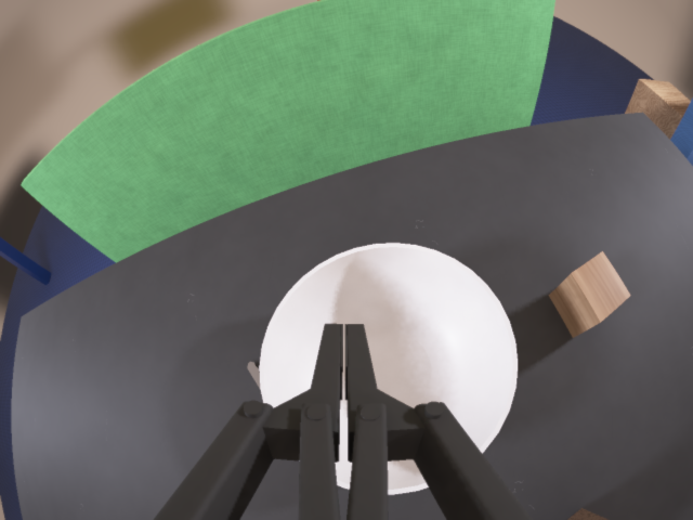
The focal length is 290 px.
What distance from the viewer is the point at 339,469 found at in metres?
0.141

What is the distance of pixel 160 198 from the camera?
60.4 cm

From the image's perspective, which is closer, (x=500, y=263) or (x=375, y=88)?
(x=500, y=263)

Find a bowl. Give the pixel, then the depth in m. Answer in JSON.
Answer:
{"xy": [408, 338], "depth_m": 0.210}

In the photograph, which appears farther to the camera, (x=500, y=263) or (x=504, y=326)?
(x=500, y=263)

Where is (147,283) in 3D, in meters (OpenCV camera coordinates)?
(-0.234, 0.027, 0.292)

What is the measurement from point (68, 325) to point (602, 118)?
866 millimetres

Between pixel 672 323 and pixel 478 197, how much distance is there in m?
0.253

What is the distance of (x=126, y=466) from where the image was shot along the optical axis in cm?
18.9

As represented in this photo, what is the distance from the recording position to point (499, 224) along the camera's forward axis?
9.64 inches

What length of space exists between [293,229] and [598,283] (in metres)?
0.271

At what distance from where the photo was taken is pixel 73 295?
31.9cm

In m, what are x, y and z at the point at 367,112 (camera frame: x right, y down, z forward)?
(0.045, -0.313, 0.570)

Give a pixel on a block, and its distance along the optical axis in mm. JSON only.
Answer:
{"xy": [589, 295], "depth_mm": 157}

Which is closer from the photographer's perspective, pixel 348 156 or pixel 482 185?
pixel 482 185

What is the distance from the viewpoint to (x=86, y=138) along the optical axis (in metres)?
0.398

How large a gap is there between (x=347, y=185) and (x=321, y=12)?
344mm

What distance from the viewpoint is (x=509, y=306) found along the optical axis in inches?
8.22

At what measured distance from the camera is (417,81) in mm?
525
